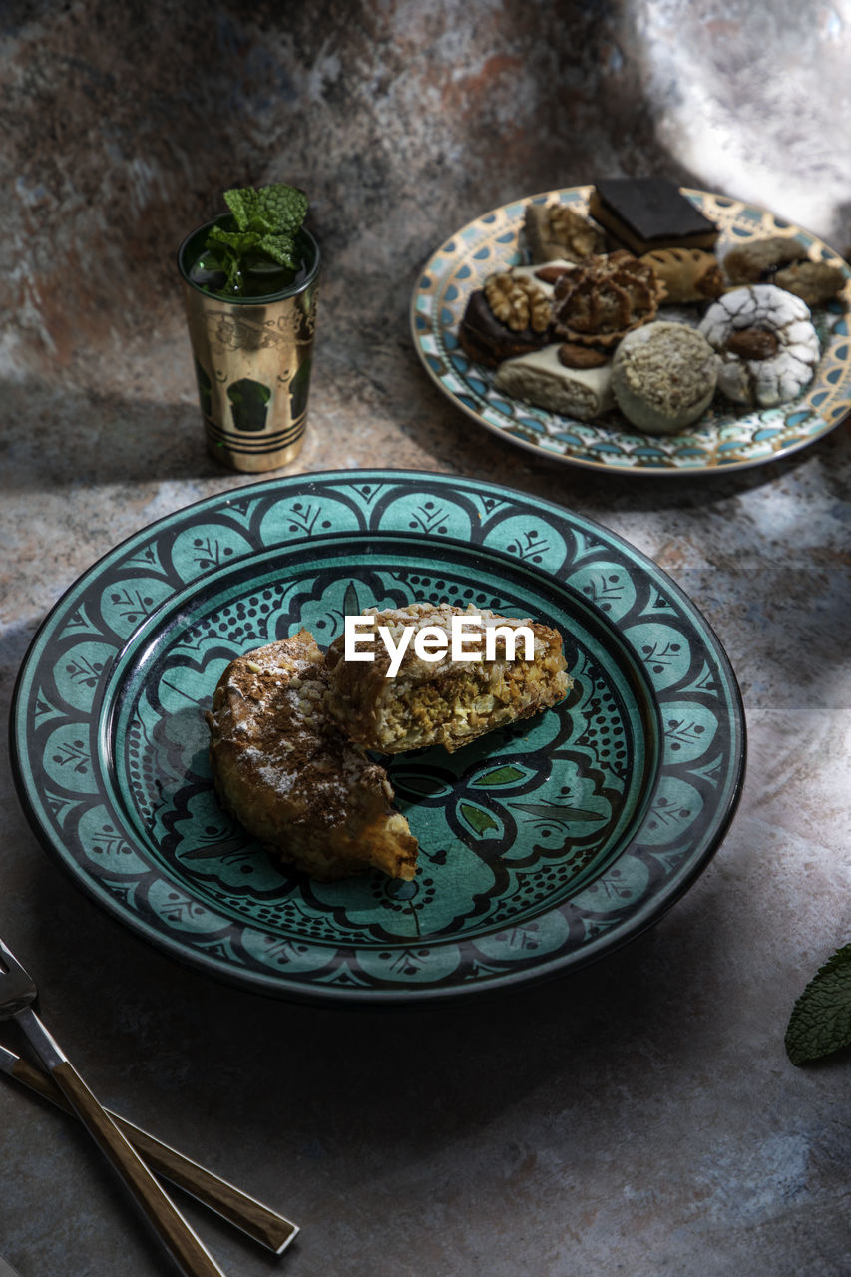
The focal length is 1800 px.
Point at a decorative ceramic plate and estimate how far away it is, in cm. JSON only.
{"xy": [473, 812], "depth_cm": 61.5}
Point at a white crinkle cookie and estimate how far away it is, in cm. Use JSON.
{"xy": [761, 345], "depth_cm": 79.3}
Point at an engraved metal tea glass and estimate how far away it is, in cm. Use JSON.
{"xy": [251, 359], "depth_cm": 72.8}
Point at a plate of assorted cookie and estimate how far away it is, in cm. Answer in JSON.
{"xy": [640, 327], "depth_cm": 79.6}
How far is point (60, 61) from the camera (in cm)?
81.0
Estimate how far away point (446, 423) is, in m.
0.80
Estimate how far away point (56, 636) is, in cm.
61.6
